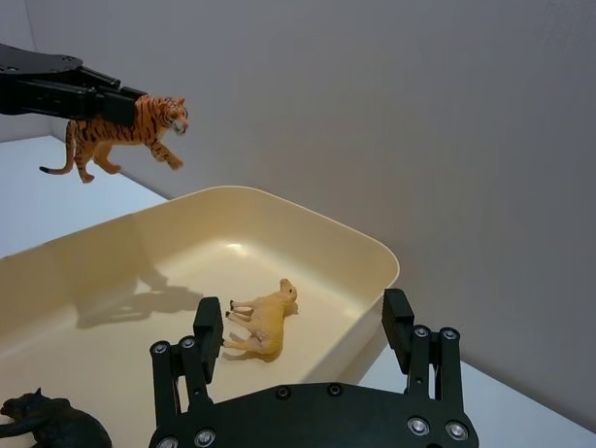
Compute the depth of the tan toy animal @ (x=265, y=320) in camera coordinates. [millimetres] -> approx. 350mm
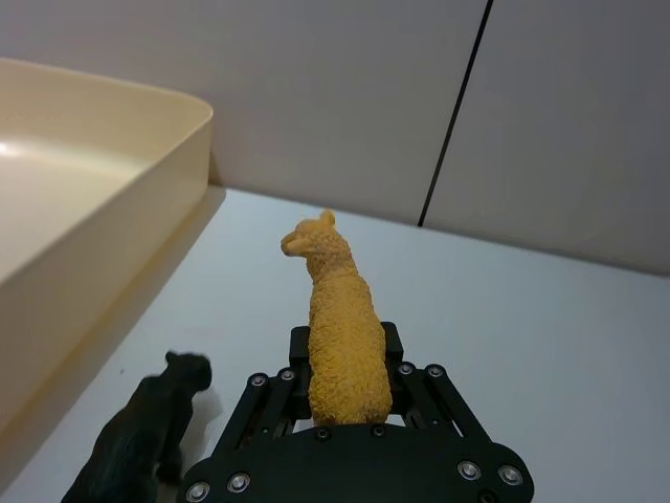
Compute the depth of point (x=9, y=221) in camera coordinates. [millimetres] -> approx. 307mm
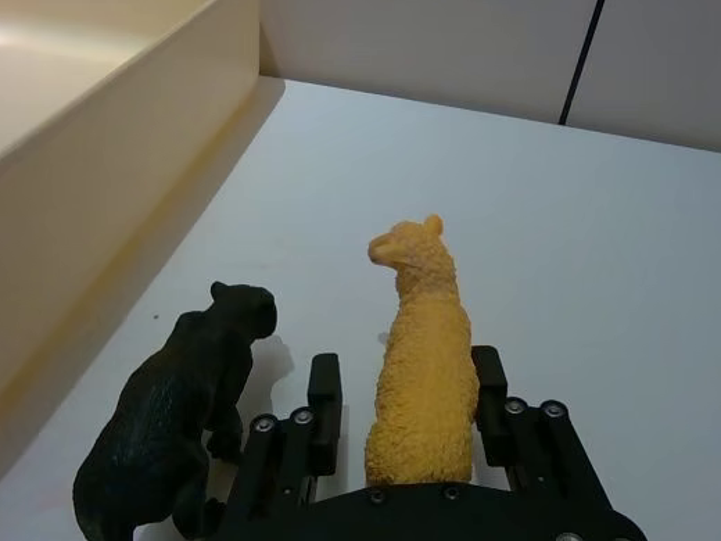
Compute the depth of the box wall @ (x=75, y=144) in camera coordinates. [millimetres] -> approx. 182mm
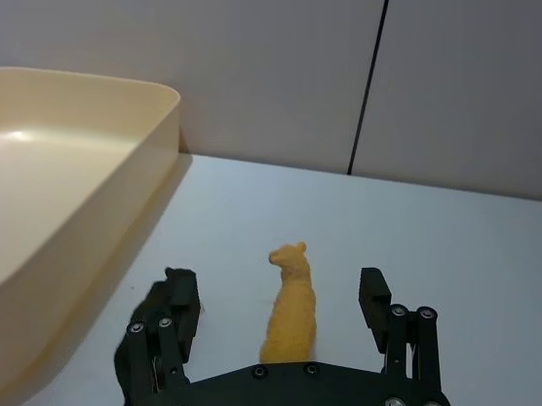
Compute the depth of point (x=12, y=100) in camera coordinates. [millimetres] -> approx. 449mm
